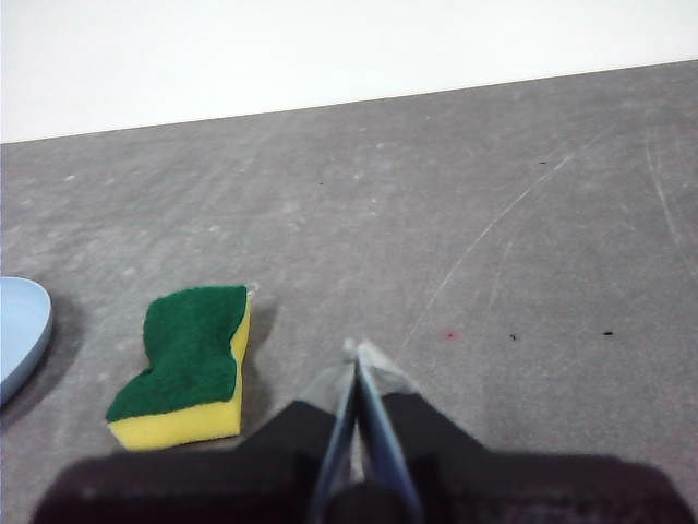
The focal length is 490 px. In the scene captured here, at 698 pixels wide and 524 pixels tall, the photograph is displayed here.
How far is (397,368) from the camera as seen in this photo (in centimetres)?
29.0

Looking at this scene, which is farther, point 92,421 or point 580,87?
point 580,87

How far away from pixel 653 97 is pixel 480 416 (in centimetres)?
51.1

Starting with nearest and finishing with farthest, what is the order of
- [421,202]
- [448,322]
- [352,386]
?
[352,386] → [448,322] → [421,202]

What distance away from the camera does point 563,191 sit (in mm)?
431

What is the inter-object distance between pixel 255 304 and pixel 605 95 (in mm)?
513

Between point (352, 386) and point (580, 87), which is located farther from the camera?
point (580, 87)

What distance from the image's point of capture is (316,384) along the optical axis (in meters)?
0.103

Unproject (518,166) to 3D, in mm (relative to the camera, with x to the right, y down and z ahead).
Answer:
(158, -92, 484)

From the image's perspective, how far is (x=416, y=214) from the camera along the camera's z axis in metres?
0.439

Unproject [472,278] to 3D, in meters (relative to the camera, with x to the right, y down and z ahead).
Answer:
(0.082, 0.013, 0.349)

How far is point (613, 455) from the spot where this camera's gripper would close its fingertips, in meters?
0.162

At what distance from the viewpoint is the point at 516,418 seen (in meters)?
0.250

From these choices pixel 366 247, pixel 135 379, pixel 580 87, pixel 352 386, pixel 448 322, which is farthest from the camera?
pixel 580 87

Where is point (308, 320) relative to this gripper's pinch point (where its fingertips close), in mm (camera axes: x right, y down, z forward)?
(-34, 15, 206)

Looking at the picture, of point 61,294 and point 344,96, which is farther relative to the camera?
point 344,96

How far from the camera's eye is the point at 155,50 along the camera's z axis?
0.761 m

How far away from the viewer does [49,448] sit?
0.281 metres

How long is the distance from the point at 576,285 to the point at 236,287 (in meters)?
0.225

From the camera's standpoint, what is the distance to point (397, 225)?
42.8 centimetres

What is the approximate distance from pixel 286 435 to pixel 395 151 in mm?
516

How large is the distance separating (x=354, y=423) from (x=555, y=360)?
0.189m

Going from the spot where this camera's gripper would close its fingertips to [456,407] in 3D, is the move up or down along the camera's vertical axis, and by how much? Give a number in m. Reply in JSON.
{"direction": "down", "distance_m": 0.052}

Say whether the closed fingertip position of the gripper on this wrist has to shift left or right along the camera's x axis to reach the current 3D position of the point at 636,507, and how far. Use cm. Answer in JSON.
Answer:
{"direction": "right", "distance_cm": 3.1}

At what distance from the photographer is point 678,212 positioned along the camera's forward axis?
37.6 cm

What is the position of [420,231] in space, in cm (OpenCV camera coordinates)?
(5.3, -2.4, 41.3)

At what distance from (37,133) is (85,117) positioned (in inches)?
4.20
